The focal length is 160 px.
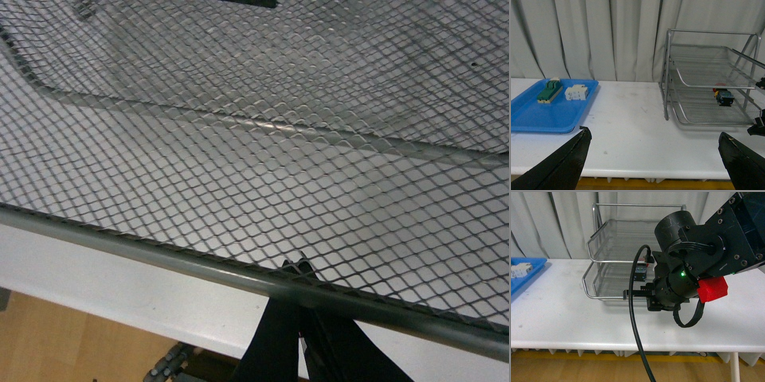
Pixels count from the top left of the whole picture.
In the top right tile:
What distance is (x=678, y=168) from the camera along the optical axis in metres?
0.370

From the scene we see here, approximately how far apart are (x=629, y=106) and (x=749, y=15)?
1.854 feet

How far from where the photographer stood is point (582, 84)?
706mm

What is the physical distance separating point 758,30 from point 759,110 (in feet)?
1.150

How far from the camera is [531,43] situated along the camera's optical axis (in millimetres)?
678

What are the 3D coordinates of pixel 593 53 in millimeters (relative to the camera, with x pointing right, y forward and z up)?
(-187, 669, 186)

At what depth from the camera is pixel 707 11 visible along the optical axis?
1.914 ft

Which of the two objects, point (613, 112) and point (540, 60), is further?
point (540, 60)

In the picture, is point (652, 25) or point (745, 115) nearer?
point (745, 115)

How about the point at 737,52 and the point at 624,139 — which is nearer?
the point at 624,139

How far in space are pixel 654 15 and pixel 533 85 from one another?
56.6 centimetres

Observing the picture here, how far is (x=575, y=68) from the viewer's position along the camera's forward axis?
717 millimetres

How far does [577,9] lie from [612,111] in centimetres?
39.7

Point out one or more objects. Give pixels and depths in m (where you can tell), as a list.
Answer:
- green-and-cream switch block [549, 90]: 0.640 m
- white component [576, 92]: 0.611 m
- rack [701, 59]
- button [723, 96]: 0.518 m
- flat blue tray [535, 115]: 0.536 m

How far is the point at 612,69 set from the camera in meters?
0.716

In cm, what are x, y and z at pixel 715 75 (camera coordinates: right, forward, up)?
(33.6, 68.6, 9.6)

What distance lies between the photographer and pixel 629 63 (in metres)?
0.712

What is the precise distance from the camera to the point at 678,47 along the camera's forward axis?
2.098 feet
